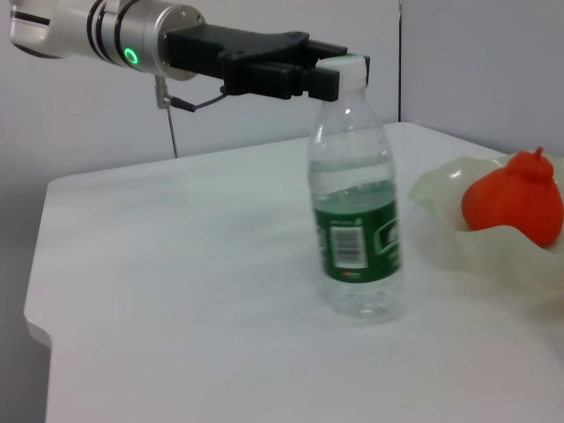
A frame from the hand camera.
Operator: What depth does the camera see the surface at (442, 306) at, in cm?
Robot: 40.4 cm
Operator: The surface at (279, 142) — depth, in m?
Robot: 0.893 m
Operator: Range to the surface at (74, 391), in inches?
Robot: 13.6 in
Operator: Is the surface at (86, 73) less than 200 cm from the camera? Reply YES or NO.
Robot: YES
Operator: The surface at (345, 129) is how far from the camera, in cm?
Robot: 36.1 cm
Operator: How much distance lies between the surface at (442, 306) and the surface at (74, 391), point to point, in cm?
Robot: 26.4 cm
